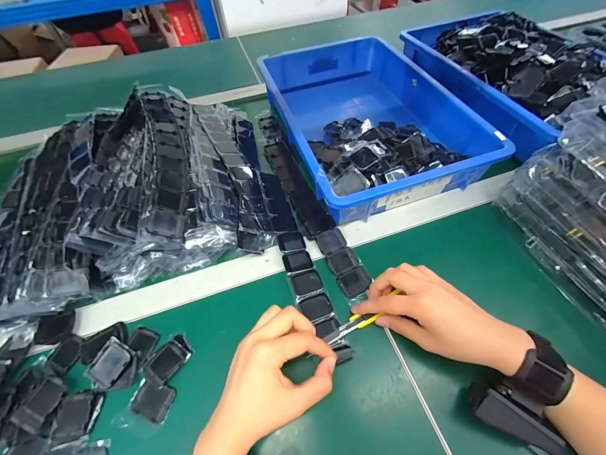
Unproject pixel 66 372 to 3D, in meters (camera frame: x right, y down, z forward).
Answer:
(-0.265, 0.162, 0.311)

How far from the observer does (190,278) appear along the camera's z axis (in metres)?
0.375

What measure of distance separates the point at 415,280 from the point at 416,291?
0.012m

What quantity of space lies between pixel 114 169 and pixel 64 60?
1.592 m

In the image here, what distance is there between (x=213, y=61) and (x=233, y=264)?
32.00 inches

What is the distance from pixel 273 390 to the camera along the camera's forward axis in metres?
0.240

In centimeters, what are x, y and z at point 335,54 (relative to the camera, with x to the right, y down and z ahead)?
(7.4, -39.8, 62.3)

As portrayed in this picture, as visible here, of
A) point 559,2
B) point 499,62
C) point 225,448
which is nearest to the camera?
point 225,448

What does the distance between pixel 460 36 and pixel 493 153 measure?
1.363ft

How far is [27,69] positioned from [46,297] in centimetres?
162.1

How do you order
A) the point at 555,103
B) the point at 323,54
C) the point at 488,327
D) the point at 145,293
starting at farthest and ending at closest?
the point at 323,54
the point at 555,103
the point at 145,293
the point at 488,327

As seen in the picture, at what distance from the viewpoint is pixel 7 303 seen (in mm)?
321

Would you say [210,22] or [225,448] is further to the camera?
[210,22]

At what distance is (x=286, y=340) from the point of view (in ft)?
0.822

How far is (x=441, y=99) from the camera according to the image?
48.5cm

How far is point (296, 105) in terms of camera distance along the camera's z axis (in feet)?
2.082

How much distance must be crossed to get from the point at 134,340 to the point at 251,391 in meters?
0.180

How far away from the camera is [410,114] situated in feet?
1.834

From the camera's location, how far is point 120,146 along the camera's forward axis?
1.308 ft

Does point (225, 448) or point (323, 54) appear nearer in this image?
point (225, 448)

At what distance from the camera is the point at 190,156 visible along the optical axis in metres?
0.415

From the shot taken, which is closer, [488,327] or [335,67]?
[488,327]

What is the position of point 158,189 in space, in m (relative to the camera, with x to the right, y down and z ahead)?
(-0.184, -0.049, 0.350)
